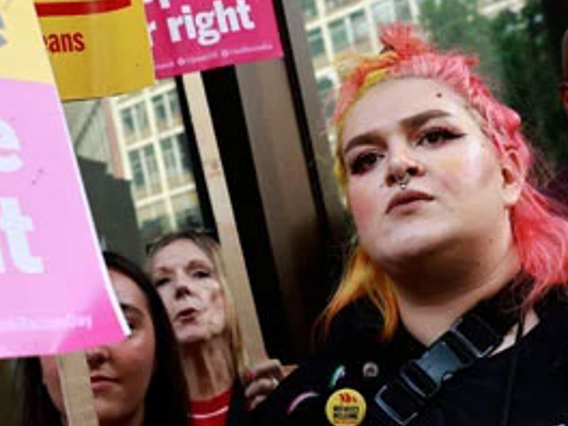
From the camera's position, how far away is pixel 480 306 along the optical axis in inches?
72.6

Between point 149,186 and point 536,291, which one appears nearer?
point 536,291

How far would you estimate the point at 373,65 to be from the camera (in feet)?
7.04

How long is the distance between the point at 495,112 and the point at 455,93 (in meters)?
0.10

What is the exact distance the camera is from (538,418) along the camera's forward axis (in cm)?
166

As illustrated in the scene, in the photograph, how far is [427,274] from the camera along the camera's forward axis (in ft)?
6.14

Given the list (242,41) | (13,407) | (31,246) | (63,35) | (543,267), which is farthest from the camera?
(13,407)

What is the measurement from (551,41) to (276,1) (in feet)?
4.65

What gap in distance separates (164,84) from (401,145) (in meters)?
2.98

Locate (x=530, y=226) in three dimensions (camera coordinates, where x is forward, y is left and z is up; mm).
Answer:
(1999, -400, -23)

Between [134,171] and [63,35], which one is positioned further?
[134,171]

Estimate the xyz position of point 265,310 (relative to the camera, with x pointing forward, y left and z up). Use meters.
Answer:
(4.42, 0.06, -0.34)

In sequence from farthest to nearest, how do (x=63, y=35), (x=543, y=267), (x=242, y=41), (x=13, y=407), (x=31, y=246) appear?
1. (x=13, y=407)
2. (x=242, y=41)
3. (x=63, y=35)
4. (x=543, y=267)
5. (x=31, y=246)

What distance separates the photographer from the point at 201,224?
460cm

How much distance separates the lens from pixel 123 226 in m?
4.56

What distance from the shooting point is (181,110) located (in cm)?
469

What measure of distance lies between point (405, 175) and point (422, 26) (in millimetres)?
535

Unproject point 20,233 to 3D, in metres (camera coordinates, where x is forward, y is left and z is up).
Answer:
(1.55, 0.32, -0.02)

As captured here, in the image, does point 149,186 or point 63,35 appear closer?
point 63,35

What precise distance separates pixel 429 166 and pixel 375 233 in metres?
0.13

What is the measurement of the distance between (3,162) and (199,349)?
197cm

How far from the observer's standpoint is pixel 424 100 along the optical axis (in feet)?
6.51

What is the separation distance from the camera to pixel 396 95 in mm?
2010
